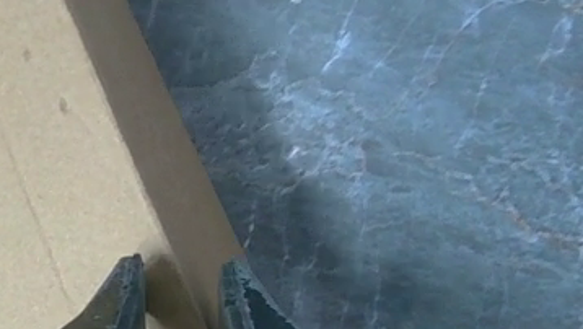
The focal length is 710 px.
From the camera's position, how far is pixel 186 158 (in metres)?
0.180

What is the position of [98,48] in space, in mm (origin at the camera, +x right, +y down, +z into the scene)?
(-46, -27, 162)

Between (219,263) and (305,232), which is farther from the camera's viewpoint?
(305,232)

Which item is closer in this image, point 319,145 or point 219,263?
point 219,263

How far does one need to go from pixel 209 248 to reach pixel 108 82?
0.045m

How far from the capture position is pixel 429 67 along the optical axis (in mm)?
192

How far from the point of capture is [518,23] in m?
0.186

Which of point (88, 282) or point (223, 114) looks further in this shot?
point (223, 114)

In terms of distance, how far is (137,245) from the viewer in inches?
5.79

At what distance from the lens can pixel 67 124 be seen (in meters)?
0.155

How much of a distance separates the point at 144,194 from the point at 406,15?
9.0 centimetres

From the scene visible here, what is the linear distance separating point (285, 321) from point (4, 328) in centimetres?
8.7

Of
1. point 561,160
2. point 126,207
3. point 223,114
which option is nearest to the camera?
point 126,207

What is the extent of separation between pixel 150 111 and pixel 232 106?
0.133ft

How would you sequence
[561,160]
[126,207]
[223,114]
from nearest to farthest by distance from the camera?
[126,207] < [561,160] < [223,114]

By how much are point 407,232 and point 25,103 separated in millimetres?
103

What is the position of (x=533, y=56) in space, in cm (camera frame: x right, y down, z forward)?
(5.8, -2.6, 18.4)

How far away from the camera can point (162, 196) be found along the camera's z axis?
15.4 cm

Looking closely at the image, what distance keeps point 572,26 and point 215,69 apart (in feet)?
0.312

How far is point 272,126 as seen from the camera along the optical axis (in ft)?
0.671

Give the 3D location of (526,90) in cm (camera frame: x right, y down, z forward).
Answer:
(5.7, -1.8, 18.4)

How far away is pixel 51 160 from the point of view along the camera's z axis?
15.6 centimetres

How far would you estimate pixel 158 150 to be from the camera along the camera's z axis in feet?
0.541
